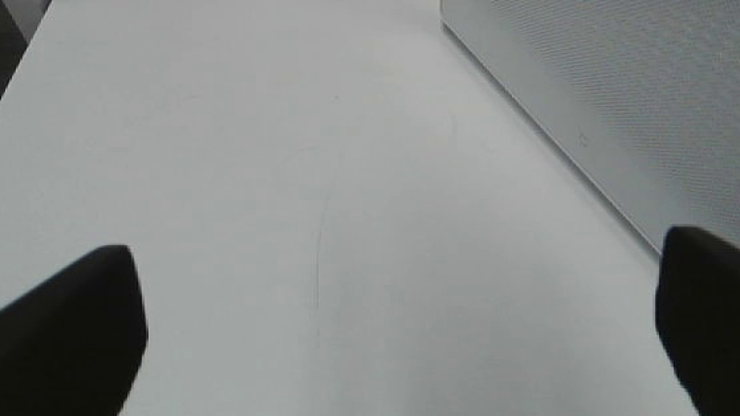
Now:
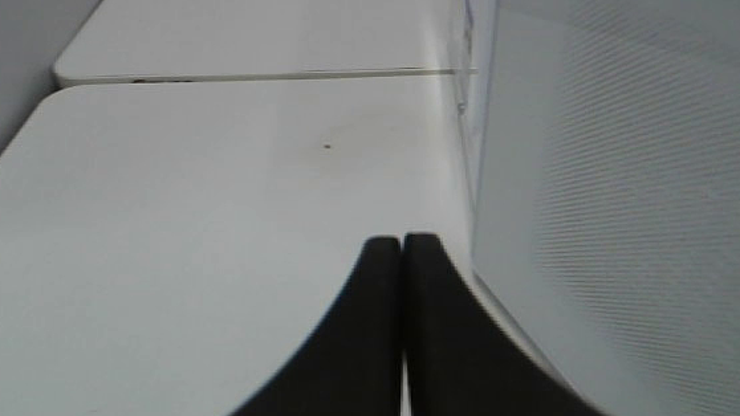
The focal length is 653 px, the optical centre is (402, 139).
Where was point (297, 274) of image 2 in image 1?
[315, 27]
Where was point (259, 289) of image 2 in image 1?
[289, 35]
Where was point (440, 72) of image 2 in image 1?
out of view
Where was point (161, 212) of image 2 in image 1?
out of view
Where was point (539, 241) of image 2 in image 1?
out of view
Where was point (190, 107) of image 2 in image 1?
out of view
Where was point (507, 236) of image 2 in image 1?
out of view
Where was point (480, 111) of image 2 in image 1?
out of view
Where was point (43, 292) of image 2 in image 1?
[137, 35]
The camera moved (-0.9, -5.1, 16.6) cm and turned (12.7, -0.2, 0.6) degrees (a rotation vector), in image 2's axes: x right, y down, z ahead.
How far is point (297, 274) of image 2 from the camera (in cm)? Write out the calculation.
Match in image 1: (315, 27)
Lens distortion: small
With the camera's turn undone = (315, 27) rotated by (-12.7, 0.2, -0.6) degrees = (318, 174)
Shift in y = 174 - 274 = -100 px
Pixels from centre = 174 - 139 = 35 px
Depth = (focal length * move down - pixels from centre * move ahead) / shift = (653 * (-5.1) - 35 * 16.6) / (-100) = (-3330.3 - 581) / (-100) = -3911.3 / (-100) = 39.1 cm
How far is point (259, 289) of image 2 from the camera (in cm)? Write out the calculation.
Match in image 1: (289, 35)
Lens distortion: small
With the camera's turn undone = (289, 35) rotated by (-12.7, 0.2, -0.6) degrees = (292, 182)
Shift in y = 182 - 289 = -107 px
Pixels from centre = 182 - 139 = 43 px
Depth = (focal length * move down - pixels from centre * move ahead) / shift = (653 * (-5.1) - 43 * 16.6) / (-107) = (-3330.3 - 713.8) / (-107) = -4044.1 / (-107) = 37.8 cm
